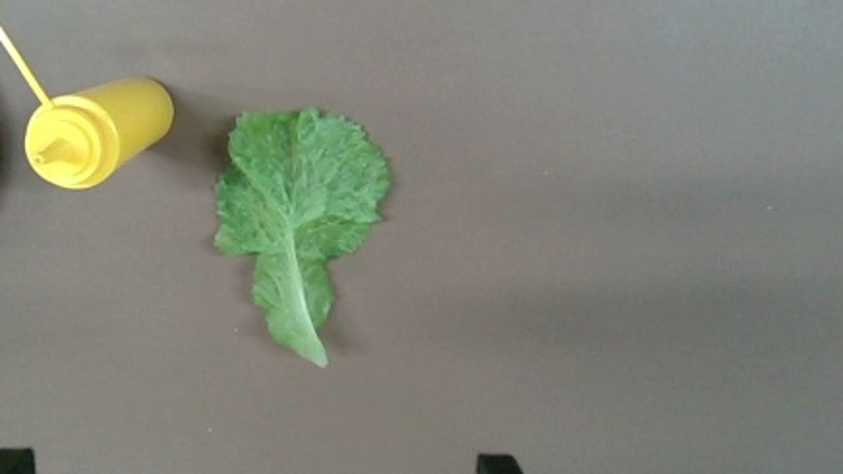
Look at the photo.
To reach the horizontal middle of the picture, the yellow squeeze bottle must slide right.
Which way the yellow squeeze bottle moves to reach the green lettuce leaf, left or right in the image: right.
The yellow squeeze bottle is the target; the vertical direction the green lettuce leaf needs to travel in the image is up.
